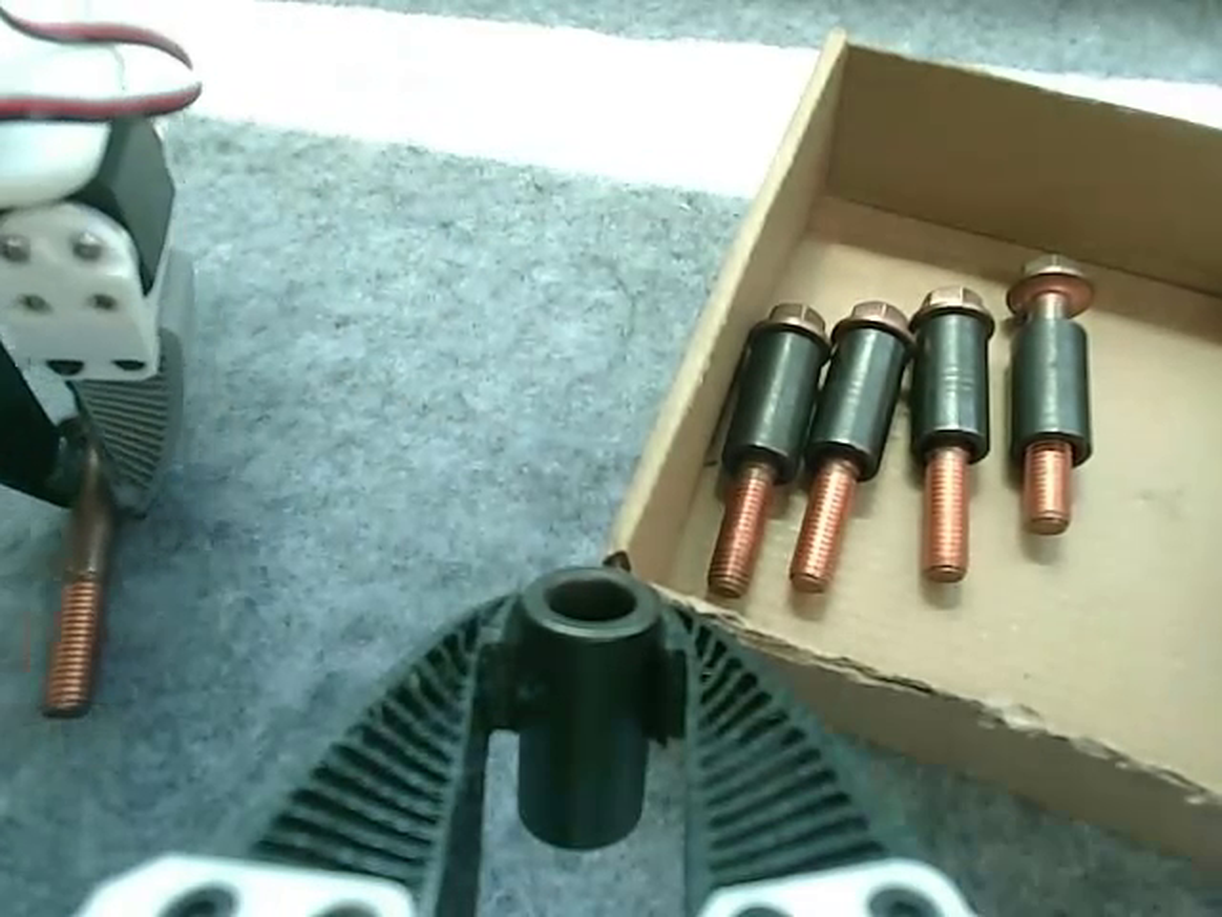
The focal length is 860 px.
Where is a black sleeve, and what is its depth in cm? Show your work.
Pixel: (579, 705)
Opposite edges: (575, 567), (606, 844)
Span in pixels = sqrt((606 - 575)**2 + (844 - 567)**2) = 279 px
True span ~ 3.9 cm
Depth = focal length * true span / span in pixels = 860 * 3.9 / 279 = 12.0 cm
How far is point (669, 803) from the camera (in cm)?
17.3
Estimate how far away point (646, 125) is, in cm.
27.2
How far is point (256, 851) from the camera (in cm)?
7.7
